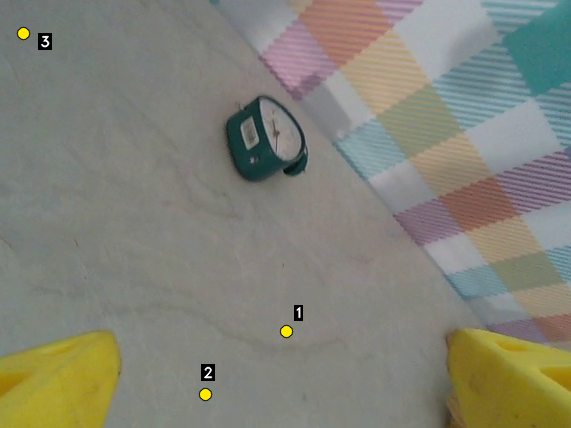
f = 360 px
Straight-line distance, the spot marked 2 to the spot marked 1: 11.2 cm.
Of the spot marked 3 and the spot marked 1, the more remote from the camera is the spot marked 1.
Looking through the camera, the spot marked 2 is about 30.2 cm away.
